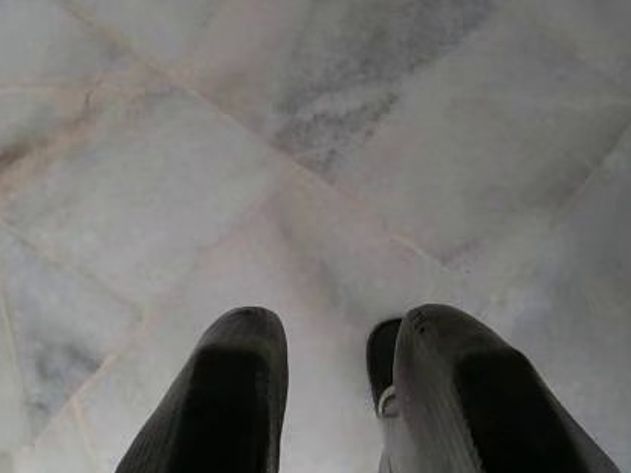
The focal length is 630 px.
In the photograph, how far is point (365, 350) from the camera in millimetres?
643

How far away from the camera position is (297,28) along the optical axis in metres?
0.674

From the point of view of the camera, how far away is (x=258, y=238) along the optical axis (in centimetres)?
66.0

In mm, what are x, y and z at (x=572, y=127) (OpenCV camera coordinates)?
(259, -110, 644)

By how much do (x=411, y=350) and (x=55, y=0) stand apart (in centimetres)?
73.7

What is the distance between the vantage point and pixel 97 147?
684 mm

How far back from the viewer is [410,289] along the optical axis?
64.3cm

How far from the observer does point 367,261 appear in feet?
2.129

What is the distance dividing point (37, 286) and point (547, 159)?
1.843ft

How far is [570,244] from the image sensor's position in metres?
0.635

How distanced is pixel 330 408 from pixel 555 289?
10.22 inches

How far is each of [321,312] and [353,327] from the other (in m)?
0.037

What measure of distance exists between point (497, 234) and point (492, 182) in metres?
0.053

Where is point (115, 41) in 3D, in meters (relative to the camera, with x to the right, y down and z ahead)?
(-0.220, -0.213, 0.690)

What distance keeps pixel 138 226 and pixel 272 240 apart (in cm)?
14.9

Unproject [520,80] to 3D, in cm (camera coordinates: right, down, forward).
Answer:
(20.8, -15.9, 65.2)

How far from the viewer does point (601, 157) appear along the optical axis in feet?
2.099

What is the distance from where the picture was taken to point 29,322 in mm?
676
